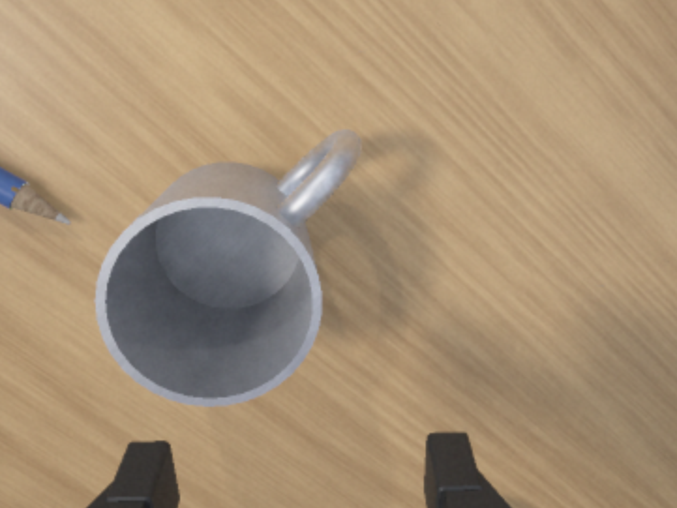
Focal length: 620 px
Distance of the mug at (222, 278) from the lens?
I'd say 0.278 meters.

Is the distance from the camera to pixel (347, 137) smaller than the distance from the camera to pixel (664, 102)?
yes

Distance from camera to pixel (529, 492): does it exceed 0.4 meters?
no

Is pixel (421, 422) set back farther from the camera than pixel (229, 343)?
yes

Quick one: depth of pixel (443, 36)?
0.263 meters, roughly.

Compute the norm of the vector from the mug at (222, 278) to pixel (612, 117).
Just about 0.194 meters.

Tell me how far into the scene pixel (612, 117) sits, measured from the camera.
Roughly 0.280 meters.

